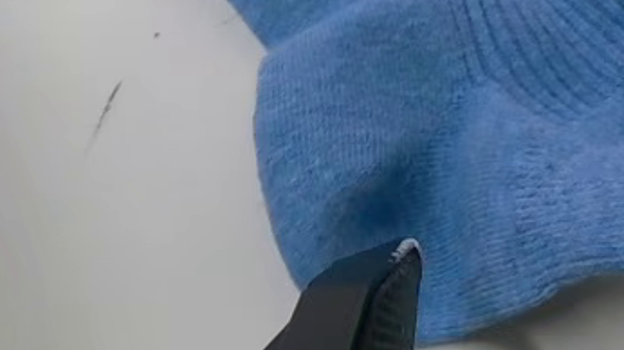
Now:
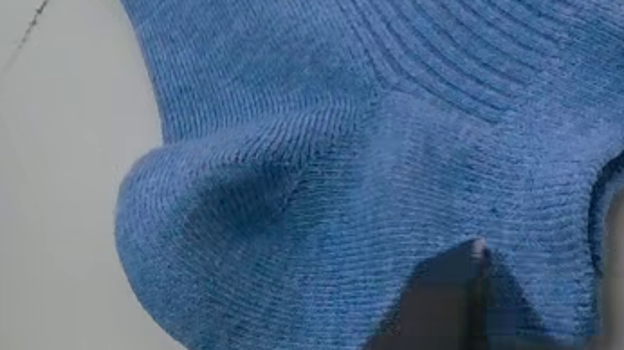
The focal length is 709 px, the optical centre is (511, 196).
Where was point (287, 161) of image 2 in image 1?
moved
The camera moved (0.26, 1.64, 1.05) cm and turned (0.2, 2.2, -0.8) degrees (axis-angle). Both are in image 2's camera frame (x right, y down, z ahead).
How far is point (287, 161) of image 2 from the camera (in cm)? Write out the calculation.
Match in image 1: it moved, so can't triangulate
Estimated depth ≈ 11.8 cm
